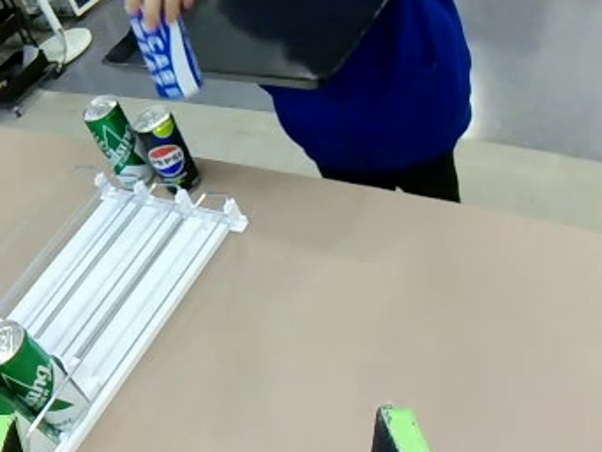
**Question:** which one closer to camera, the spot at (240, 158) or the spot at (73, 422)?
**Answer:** spot at (73, 422)

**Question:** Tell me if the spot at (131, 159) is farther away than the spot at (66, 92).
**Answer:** no

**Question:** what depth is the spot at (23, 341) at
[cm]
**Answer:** 53

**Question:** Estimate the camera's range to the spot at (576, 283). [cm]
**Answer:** 60

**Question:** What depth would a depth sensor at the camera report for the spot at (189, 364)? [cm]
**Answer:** 64

